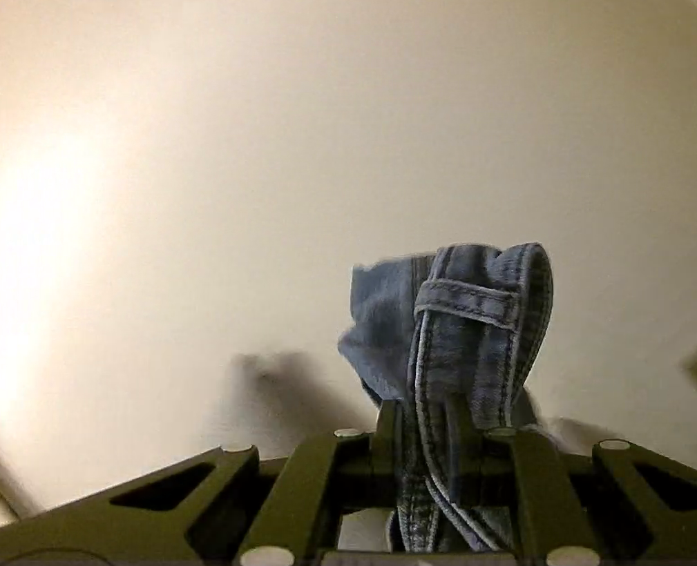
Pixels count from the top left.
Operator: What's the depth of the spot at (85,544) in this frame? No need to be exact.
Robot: The distance from the camera to the spot at (85,544) is 6 centimeters.
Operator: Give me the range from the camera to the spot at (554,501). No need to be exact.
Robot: The spot at (554,501) is at a depth of 7 centimeters.
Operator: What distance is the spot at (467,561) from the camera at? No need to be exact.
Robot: The range from the camera to the spot at (467,561) is 6 centimeters.
